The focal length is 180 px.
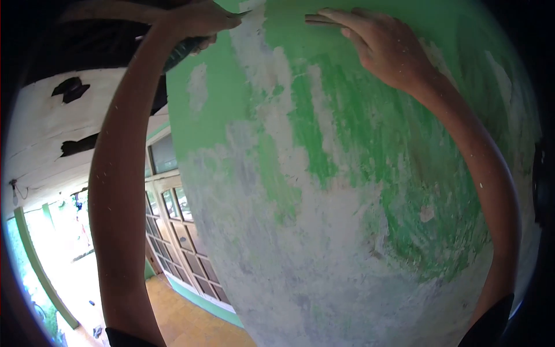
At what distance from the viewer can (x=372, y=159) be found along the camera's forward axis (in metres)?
0.202

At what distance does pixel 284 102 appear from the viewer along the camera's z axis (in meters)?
0.230

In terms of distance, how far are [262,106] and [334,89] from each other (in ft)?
0.351

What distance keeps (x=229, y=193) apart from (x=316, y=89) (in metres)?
0.225

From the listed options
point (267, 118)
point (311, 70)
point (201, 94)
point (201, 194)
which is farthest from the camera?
point (201, 194)

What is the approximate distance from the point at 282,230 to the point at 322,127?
17.4 centimetres

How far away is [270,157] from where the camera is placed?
0.262 metres

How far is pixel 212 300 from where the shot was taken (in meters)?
1.621

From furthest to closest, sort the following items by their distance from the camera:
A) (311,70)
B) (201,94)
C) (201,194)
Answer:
(201,194)
(201,94)
(311,70)

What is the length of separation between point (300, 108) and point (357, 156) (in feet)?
0.322

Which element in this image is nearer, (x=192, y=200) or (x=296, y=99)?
(x=296, y=99)

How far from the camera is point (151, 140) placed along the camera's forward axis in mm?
1287

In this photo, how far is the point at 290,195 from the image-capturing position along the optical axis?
0.264 meters

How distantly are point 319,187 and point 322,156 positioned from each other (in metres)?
0.043

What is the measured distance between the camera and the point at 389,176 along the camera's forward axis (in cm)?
19.7

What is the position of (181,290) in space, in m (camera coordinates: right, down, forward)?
(-1.383, 1.594, 1.978)

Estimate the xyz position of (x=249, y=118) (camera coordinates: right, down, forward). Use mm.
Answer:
(-40, -97, 259)

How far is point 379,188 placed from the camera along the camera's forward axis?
0.206 metres

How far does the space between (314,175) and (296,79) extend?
136 millimetres

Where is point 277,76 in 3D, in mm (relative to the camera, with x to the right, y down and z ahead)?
(2, -151, 221)

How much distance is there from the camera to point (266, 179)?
275mm

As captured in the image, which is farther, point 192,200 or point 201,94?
point 192,200

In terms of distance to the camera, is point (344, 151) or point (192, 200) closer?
point (344, 151)
